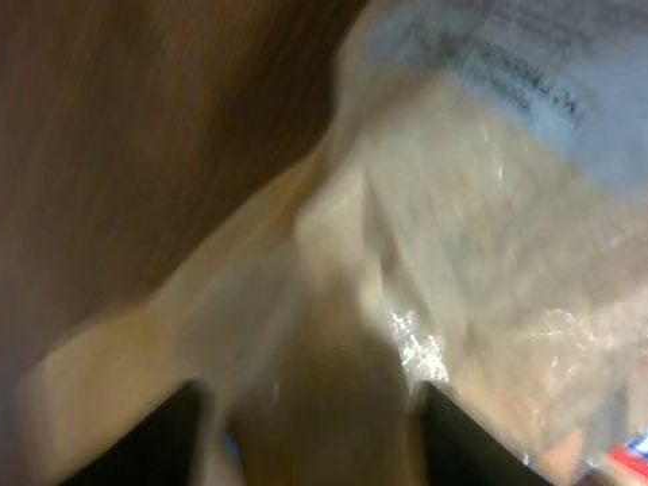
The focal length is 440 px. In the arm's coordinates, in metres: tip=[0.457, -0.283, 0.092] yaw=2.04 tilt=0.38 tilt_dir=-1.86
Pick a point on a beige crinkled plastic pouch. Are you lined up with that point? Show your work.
Beige crinkled plastic pouch: pixel (493, 245)
Spot straight below the gripper: (371, 287)
Error right in the picture ≈ 0.045 m
Error up in the picture ≈ 0.023 m
Picture right, in the arm's axes = (cos(yaw), sin(yaw)) = (cos(2.04), sin(2.04)) = (-0.452, 0.892)
Picture up, in the arm's axes = (-sin(yaw), cos(yaw)) = (-0.892, -0.452)
Move = error right · picture right + error up · picture up = 0.045 · (-0.452, 0.892) + 0.023 · (-0.892, -0.452) = (-0.041, 0.030) m
New position = tip + move = (0.457, -0.283) + (-0.041, 0.030) = (0.416, -0.253) m
Length of the move = √((-0.041)² + 0.030²) = 0.051 m
Lined up (within 0.02 m)? 0.051 ≥ 0.02, so no
